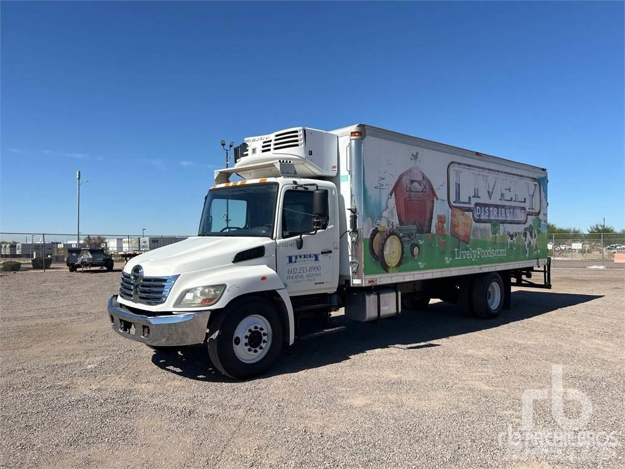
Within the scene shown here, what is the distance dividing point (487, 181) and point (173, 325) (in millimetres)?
7476

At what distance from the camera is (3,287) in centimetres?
1605

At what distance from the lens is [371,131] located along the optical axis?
23.7 ft

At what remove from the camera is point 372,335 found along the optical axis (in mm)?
8273

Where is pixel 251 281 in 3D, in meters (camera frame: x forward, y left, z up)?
(5.71, 0.78, -0.60)

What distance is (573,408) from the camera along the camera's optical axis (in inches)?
183

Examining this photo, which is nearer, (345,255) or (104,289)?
(345,255)

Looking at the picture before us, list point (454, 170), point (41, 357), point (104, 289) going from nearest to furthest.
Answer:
point (41, 357)
point (454, 170)
point (104, 289)

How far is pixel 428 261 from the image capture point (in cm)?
831

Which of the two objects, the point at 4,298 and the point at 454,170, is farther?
the point at 4,298

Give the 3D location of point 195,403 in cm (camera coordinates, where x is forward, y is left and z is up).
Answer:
(495, 129, -185)

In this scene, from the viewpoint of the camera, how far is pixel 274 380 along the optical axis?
5.69 metres

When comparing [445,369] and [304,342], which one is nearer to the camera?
[445,369]

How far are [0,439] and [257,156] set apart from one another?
486 cm

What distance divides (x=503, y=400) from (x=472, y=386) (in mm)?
503

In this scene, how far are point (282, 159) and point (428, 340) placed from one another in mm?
4043

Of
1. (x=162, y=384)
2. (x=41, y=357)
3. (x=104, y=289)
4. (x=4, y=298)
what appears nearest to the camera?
(x=162, y=384)

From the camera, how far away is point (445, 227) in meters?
8.70

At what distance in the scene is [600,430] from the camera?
4121 mm

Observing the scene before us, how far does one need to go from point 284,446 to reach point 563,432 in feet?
8.28

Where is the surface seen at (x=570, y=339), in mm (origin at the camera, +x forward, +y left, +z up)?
(7891, -4520, -1831)

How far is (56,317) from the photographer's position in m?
10.3

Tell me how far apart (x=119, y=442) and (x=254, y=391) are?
1661 millimetres
